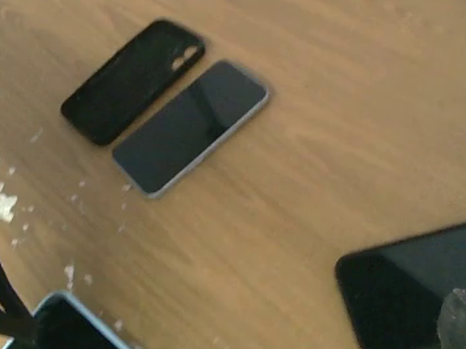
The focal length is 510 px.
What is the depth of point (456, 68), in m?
0.44
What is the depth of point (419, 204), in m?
0.38
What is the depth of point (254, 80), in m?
0.47
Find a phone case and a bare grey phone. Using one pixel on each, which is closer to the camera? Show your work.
Phone case: pixel (152, 60), depth ≈ 52.4 cm
Bare grey phone: pixel (211, 109), depth ≈ 46.9 cm
Depths: 46.9 < 52.4
Closer: bare grey phone
